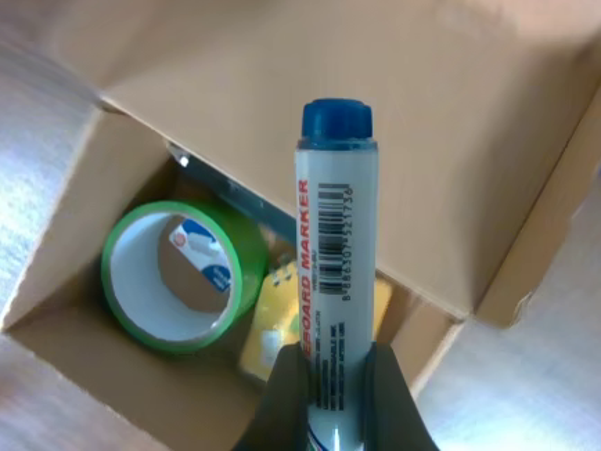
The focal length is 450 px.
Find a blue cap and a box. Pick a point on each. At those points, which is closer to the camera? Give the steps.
Blue cap: pixel (335, 116), depth ~ 7.4 cm
Box: pixel (492, 47), depth ~ 20.5 cm
Comparison: 7.4 < 20.5
Answer: blue cap
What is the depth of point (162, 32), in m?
0.198
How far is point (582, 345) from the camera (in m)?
0.274
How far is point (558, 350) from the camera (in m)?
0.277
